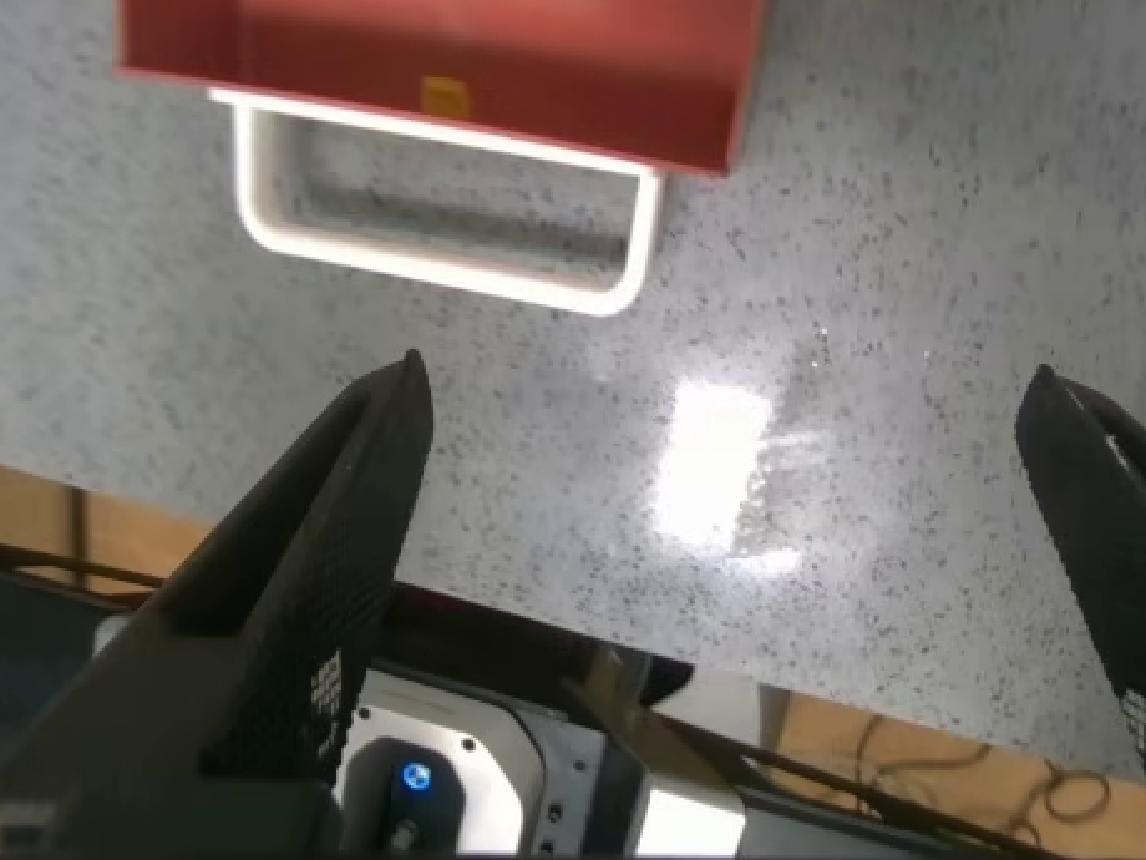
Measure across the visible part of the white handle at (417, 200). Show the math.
Real size: about 15.0 cm
Opposite edges: (234, 165), (654, 246)
Size in the image = sqrt((654 - 234)^2 + (246 - 165)^2) = 428 px
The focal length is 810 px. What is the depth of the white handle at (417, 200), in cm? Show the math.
Distance = focal length * real size / size in the image = 810 * 15.0 / 428 = 28.4 cm
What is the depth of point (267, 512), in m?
0.088
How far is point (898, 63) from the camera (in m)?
0.274
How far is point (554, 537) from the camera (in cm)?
35.1
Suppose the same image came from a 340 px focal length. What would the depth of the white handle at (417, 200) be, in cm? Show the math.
Distance = focal length * real size / size in the image = 340 * 15.0 / 428 = 11.9 cm
